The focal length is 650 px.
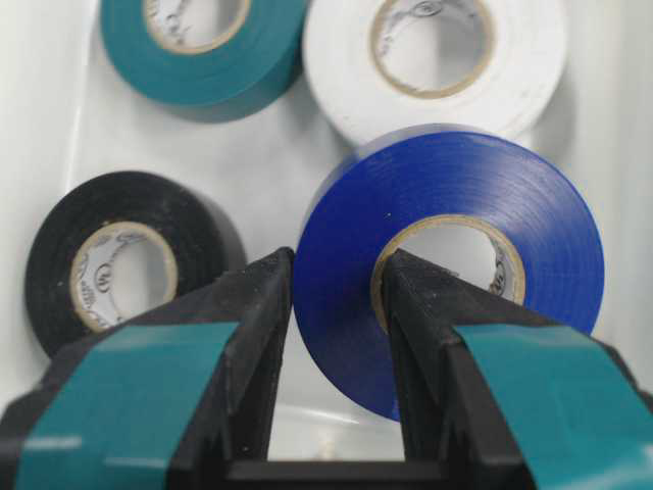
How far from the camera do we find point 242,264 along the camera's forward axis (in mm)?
214

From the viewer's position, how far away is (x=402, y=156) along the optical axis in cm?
13.5

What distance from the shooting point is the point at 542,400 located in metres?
0.07

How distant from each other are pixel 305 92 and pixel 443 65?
4.6 cm

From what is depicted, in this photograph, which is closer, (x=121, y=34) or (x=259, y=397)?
(x=259, y=397)

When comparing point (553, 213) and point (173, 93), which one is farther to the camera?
point (173, 93)

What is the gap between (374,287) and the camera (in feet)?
0.47

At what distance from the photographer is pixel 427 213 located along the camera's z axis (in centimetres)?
13.8

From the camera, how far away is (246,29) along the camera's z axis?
0.21 m

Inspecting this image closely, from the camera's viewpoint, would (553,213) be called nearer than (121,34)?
Yes

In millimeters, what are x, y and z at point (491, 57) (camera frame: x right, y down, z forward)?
(51, -53, 188)

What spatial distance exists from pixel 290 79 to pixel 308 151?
25 mm

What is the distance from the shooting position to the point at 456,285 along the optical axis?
0.12 m

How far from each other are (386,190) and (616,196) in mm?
95

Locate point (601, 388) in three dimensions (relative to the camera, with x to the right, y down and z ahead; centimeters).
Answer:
(3.2, 1.6, 7.2)

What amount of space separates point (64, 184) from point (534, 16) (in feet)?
0.55

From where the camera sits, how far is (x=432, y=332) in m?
0.10

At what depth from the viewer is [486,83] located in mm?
187

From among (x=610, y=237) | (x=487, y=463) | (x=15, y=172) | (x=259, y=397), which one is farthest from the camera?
(x=15, y=172)

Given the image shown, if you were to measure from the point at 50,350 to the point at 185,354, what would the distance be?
141mm

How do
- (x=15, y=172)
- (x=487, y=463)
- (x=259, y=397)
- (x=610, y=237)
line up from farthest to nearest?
(x=15, y=172) > (x=610, y=237) > (x=259, y=397) > (x=487, y=463)

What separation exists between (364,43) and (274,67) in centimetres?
3.0

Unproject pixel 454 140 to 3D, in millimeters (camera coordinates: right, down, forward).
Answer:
(28, -21, 133)
